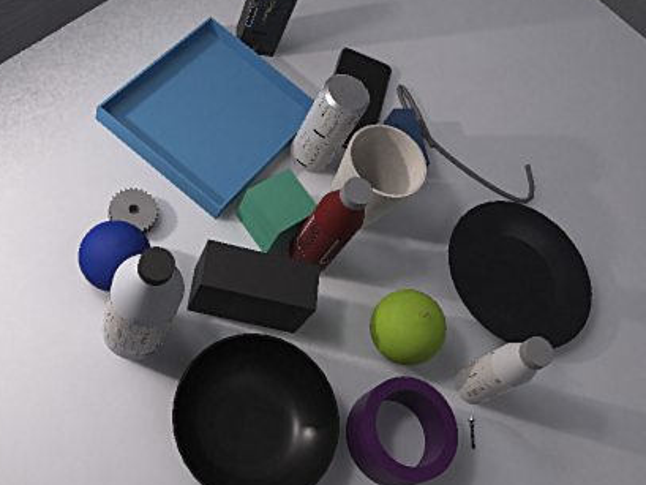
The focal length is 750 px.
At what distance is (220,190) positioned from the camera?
2.819 ft

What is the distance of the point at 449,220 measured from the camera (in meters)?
0.95

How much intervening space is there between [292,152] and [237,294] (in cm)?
23.3

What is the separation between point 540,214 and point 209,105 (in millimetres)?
443

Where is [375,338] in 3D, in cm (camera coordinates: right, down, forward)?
(5.5, 10.2, 81.1)

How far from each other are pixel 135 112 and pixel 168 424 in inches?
14.15

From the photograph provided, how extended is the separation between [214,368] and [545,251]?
462 mm

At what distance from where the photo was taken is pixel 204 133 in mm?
884

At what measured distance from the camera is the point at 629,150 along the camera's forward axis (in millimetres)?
1113

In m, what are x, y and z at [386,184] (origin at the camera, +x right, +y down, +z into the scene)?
(0.075, -0.070, 0.898)

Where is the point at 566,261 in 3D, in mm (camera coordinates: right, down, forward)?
(305, 23, 970)

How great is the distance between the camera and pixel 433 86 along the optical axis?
1.04 meters

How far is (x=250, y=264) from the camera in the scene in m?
0.75

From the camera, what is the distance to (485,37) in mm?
1117

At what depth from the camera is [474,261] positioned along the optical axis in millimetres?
934

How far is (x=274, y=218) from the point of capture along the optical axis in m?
0.80
